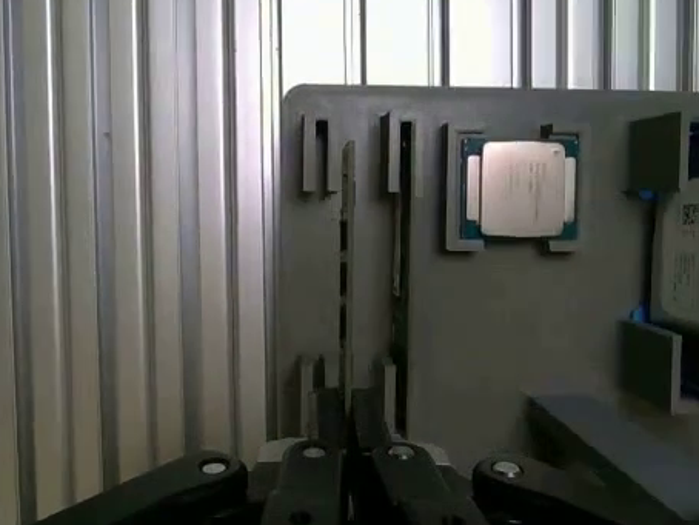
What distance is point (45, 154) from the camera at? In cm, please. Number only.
27.0
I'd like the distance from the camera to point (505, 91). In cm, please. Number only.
28.5
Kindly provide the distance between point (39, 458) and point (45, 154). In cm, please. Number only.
14.4
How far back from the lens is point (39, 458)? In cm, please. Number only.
27.9
